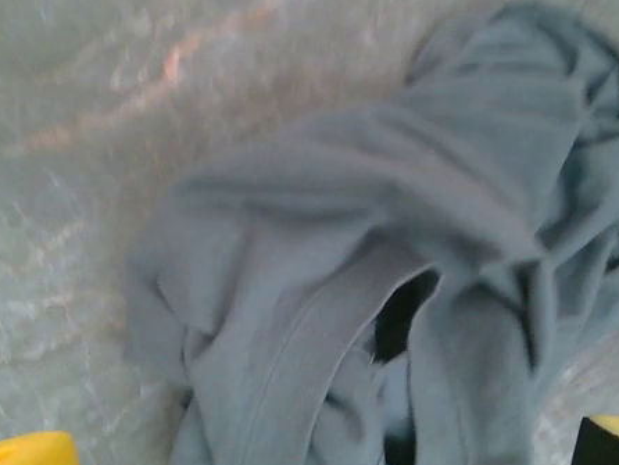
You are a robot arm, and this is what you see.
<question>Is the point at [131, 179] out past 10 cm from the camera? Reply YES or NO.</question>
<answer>YES</answer>
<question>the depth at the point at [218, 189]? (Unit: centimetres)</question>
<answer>approximately 25.4 cm</answer>
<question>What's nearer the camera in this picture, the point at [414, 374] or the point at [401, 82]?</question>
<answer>the point at [414, 374]</answer>
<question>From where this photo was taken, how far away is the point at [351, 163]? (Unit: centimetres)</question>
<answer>approximately 24.3 cm</answer>
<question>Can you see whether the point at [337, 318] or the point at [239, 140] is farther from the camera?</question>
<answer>the point at [239, 140]</answer>
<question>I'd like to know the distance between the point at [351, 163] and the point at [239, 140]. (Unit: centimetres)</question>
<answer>approximately 9.4 cm</answer>
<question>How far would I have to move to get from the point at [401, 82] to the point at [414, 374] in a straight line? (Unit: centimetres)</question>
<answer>approximately 19.2 cm</answer>
